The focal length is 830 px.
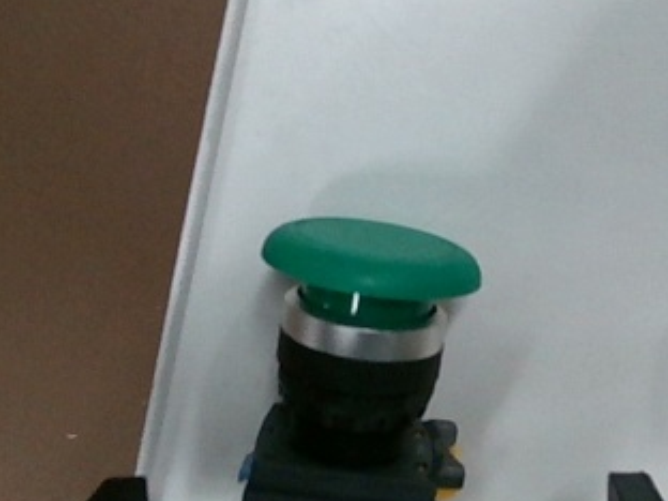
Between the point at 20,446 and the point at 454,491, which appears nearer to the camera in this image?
the point at 454,491

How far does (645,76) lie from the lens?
15.7cm

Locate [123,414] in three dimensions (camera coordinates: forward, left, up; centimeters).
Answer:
(26.5, 6.3, -4.9)

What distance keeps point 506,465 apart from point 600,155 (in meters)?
0.067

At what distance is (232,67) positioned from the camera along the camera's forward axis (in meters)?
0.162

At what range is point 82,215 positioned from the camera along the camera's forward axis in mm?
253

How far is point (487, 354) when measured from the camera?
0.553 feet

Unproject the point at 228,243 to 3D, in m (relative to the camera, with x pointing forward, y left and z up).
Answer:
(0.166, 0.020, 0.002)

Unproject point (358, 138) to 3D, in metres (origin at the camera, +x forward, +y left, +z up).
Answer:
(0.162, -0.005, 0.022)

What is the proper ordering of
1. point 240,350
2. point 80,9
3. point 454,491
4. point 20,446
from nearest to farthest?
point 454,491 < point 240,350 < point 80,9 < point 20,446

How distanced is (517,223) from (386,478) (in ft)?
0.184

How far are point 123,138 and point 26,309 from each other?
0.059 m

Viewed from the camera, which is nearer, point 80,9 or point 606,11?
point 606,11

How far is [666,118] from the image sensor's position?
158 mm

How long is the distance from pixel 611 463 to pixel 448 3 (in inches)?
3.95

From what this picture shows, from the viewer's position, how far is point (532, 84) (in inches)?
6.26

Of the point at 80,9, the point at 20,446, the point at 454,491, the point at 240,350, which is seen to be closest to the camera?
the point at 454,491

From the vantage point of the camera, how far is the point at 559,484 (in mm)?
173

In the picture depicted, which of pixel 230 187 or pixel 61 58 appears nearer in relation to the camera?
pixel 230 187

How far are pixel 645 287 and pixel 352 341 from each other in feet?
0.218

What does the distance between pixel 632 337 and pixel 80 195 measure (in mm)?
163

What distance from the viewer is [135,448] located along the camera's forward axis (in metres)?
0.267

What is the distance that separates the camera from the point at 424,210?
16.4 centimetres
